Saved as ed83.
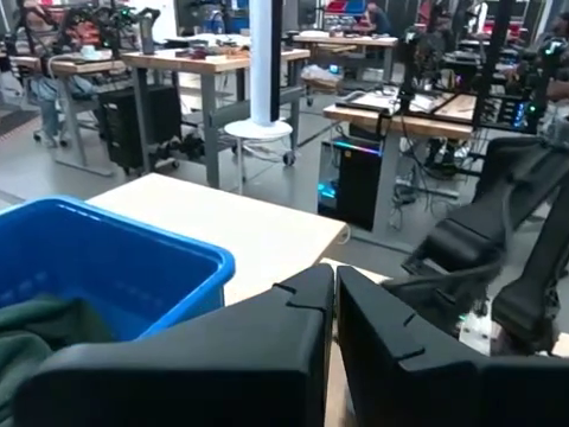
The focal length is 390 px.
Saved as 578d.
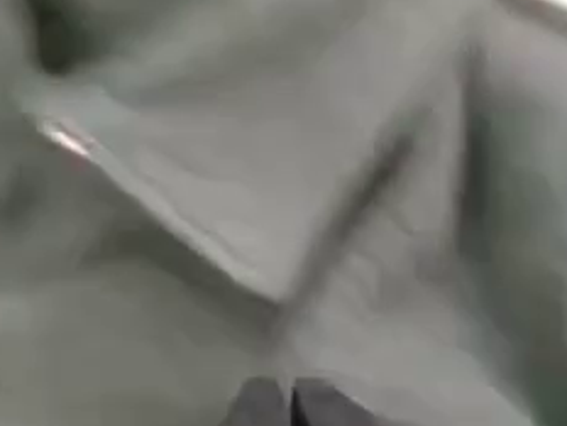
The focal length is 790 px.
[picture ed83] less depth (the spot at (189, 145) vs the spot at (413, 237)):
The spot at (413, 237)
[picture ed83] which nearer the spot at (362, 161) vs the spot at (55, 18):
The spot at (362, 161)
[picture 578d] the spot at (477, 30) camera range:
0.2 meters
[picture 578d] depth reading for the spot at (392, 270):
0.2 meters
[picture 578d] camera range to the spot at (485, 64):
0.2 meters
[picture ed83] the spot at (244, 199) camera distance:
1.2 meters
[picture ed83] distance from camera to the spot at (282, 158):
3.6 meters
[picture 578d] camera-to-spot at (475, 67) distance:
0.2 meters
